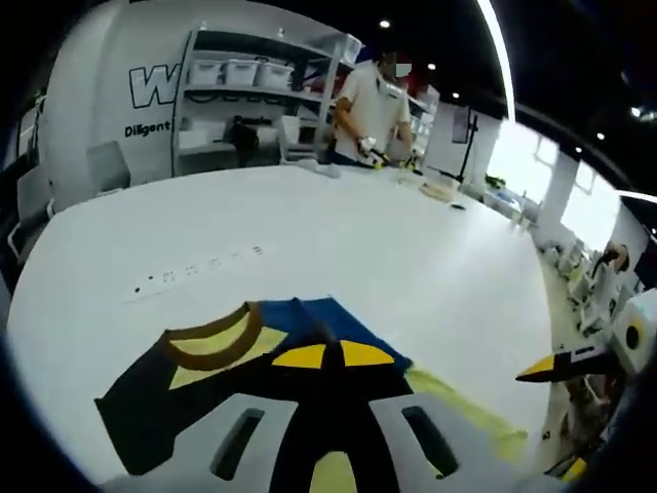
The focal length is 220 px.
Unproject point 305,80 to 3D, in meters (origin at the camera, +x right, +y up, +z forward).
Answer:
(-0.367, 2.181, 2.245)

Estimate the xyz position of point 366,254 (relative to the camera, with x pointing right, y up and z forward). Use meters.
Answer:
(0.067, -0.015, 0.429)

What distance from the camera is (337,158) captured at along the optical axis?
51.62 inches

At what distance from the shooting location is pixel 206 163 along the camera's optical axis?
5.788 ft

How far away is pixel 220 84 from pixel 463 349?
206.0 centimetres

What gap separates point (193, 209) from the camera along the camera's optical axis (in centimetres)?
45.6

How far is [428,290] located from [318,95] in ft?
8.11

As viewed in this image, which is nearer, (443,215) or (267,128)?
(443,215)

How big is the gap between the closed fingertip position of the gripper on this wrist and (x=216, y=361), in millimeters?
151

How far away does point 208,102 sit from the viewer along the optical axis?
1.68 m

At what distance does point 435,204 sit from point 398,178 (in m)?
0.41

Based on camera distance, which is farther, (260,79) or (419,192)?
(260,79)

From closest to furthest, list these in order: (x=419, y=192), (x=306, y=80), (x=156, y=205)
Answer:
1. (x=156, y=205)
2. (x=419, y=192)
3. (x=306, y=80)

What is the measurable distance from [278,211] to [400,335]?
0.40 meters

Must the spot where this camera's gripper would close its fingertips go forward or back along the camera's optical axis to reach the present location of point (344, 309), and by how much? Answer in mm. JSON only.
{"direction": "forward", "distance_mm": 165}

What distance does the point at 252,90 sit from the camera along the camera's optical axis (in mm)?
1433

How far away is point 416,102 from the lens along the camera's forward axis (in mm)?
3011

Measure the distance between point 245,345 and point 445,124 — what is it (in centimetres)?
577.1

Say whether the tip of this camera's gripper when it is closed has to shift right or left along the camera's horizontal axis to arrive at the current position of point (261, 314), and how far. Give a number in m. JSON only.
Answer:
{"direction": "left", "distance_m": 0.087}

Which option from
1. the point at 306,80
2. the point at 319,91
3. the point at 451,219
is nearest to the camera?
the point at 451,219

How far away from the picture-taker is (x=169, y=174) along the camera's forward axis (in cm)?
175.3

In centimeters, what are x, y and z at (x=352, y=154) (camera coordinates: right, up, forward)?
(11.6, 55.3, 122.7)

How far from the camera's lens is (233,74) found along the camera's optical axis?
126.1 centimetres

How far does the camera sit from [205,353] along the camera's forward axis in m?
0.18

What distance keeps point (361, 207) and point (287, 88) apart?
2523mm

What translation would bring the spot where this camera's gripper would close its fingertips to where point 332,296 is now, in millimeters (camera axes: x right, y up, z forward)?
(1, -22, 187)

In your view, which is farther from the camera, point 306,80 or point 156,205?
point 306,80
